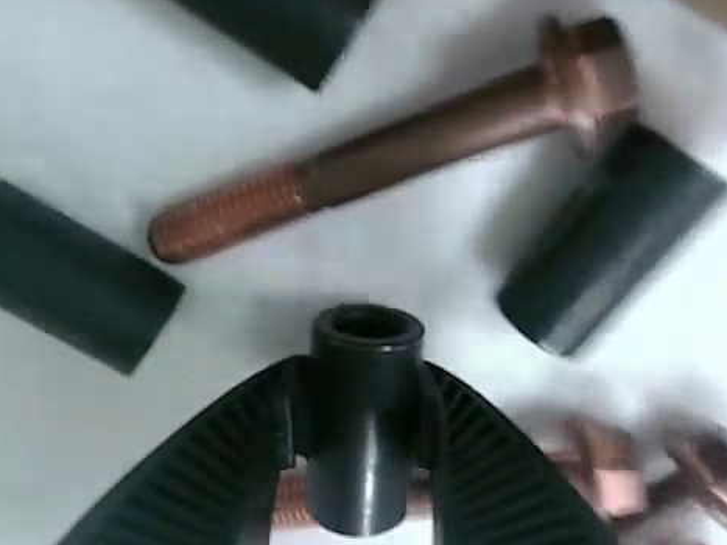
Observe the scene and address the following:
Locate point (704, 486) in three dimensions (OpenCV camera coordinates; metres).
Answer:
(0.060, 0.038, 0.122)

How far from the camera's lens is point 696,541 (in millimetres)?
139

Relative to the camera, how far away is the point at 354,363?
0.111 meters

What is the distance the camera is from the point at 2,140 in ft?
0.378

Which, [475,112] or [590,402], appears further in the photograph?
[590,402]

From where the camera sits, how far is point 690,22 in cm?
10.5

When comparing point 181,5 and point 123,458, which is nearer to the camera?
point 181,5

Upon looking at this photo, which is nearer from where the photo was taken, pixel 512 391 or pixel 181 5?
pixel 181 5

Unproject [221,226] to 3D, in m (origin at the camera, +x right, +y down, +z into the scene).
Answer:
(-0.023, -0.007, 0.114)

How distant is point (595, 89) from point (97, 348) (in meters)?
0.087

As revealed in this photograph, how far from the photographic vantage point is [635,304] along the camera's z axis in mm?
123

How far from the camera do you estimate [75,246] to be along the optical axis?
4.53 inches

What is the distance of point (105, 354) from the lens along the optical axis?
11.8cm

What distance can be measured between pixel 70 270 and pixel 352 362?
0.155ft

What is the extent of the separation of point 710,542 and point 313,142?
0.114 m

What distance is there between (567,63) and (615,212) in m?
0.023

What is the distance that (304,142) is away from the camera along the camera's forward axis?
0.373 feet

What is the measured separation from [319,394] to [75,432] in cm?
5.4

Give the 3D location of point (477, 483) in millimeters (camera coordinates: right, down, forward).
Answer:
(16, 30, 98)

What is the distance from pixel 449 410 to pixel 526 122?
4.7cm

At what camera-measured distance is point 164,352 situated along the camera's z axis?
0.130 metres
